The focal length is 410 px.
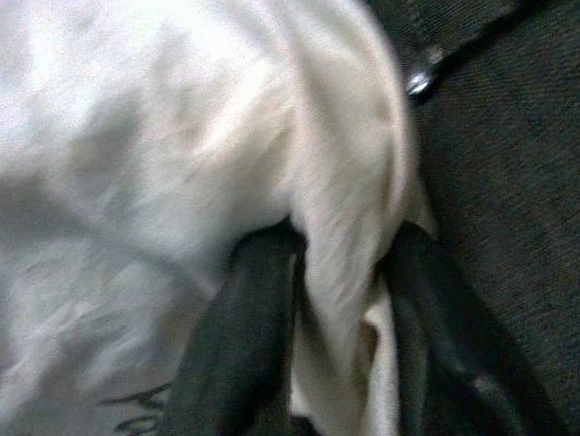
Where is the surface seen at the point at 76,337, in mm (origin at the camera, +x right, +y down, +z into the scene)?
(-48, 27, 94)

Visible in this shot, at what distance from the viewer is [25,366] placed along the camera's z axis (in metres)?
0.10

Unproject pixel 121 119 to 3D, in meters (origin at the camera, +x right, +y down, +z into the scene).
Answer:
(-0.031, -0.018, 0.076)

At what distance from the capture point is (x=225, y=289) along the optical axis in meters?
0.07

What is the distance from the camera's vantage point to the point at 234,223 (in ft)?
0.24

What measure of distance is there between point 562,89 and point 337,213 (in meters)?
0.06

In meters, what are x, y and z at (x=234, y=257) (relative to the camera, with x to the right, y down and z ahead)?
(-0.010, 0.007, 0.074)

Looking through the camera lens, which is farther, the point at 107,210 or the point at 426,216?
the point at 426,216

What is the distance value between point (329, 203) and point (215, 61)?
36 millimetres

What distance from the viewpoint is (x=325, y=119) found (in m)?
0.07

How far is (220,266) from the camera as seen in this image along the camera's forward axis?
0.255 ft

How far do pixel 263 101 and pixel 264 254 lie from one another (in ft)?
0.09

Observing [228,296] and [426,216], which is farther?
[426,216]

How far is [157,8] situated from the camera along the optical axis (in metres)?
0.09

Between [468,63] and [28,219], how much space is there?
0.11m

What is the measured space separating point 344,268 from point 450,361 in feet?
0.07

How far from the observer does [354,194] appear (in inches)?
2.80

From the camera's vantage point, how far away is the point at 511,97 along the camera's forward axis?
9.7 centimetres

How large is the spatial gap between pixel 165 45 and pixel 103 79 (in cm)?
1.4

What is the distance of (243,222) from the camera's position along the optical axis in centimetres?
7.5

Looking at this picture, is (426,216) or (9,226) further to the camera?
(426,216)
